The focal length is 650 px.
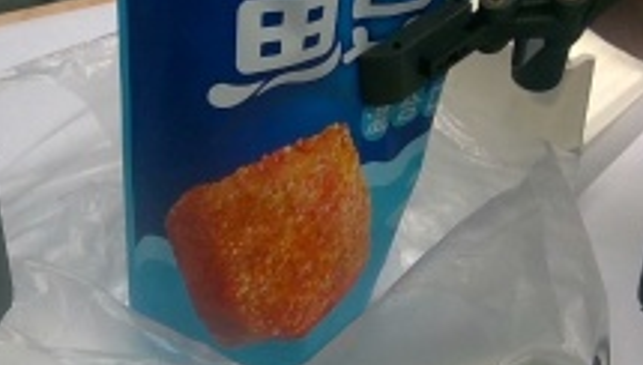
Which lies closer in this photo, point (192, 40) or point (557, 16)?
point (192, 40)

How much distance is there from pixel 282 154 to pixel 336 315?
0.288 ft

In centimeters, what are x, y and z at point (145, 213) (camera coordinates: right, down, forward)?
(-5.0, 0.9, 18.0)

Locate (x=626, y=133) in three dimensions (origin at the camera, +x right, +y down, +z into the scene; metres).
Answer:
(0.221, -0.036, 0.486)

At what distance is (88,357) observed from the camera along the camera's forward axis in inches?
5.77

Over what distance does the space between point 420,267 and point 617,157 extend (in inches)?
12.43

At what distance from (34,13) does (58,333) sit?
0.384 meters

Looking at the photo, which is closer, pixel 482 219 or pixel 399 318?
pixel 399 318

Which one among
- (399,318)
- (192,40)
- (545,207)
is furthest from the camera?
(545,207)

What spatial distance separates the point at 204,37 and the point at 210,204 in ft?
0.169

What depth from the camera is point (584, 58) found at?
363 millimetres

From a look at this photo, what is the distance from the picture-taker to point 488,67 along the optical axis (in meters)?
0.369

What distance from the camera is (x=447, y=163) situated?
0.343 metres

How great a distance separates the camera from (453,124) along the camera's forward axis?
0.387m

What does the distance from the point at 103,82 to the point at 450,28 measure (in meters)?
0.138

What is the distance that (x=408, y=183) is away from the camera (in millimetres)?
248

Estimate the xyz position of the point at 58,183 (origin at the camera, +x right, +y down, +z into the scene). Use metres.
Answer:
(-0.126, 0.001, 0.303)

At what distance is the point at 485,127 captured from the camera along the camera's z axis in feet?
1.262

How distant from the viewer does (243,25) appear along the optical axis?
0.159 m

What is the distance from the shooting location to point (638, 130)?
0.497 m

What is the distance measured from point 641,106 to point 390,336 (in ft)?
1.393

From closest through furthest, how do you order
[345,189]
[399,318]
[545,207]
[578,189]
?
1. [399,318]
2. [345,189]
3. [545,207]
4. [578,189]
